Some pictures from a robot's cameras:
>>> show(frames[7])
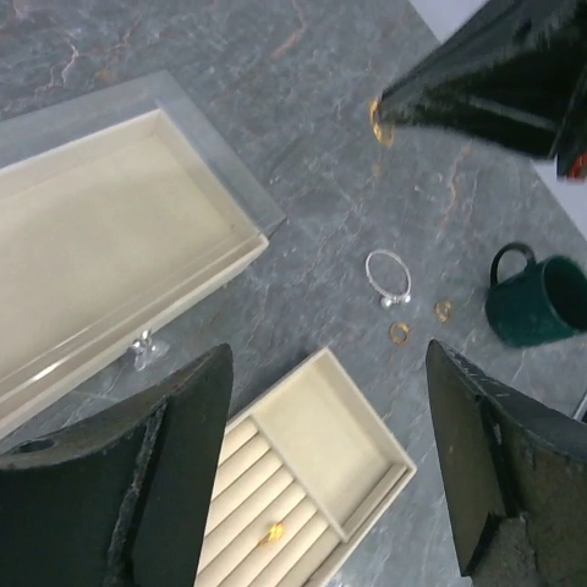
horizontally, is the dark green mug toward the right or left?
Right
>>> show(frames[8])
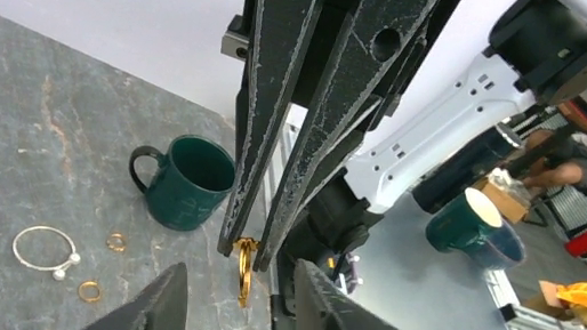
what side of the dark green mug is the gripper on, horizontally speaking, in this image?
Right
